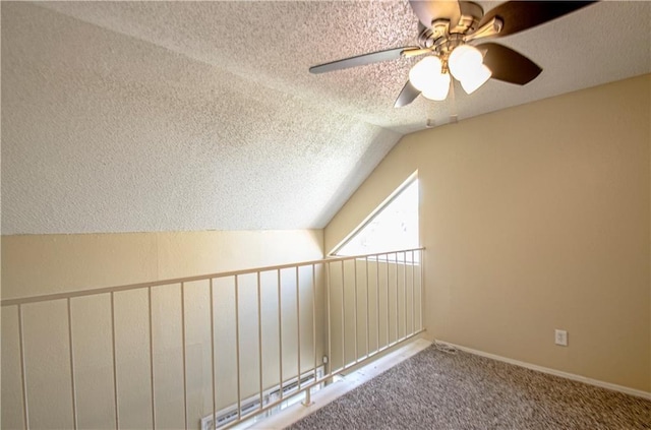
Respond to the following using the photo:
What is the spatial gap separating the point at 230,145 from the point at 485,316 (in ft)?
8.46

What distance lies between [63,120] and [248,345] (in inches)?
107

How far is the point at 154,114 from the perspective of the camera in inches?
77.7

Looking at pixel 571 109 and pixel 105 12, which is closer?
pixel 105 12

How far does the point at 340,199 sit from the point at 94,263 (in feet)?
8.28

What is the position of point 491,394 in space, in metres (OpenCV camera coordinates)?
(1.10, 1.19, 2.05)

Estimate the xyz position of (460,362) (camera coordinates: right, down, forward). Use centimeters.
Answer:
(111, 121, 254)

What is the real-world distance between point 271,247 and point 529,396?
2.73 meters

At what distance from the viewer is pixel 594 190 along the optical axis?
2178 millimetres

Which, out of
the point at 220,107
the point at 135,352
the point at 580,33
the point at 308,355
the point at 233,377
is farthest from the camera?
the point at 308,355

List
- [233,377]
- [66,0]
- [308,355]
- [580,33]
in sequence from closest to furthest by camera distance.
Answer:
[66,0], [580,33], [233,377], [308,355]

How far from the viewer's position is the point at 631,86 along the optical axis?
2039 millimetres

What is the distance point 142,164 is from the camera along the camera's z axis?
2.21 m

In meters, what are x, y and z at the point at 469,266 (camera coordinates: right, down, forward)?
(1.29, 0.47, 2.79)

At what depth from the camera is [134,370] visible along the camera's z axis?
2.71 meters

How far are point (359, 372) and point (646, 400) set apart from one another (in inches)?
72.1

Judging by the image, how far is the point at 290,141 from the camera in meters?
2.69

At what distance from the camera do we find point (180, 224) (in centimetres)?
288

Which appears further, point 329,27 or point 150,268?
point 150,268

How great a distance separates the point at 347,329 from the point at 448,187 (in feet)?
7.33

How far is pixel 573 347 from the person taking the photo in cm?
227

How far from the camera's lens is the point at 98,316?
2.55 m

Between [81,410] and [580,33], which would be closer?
[580,33]
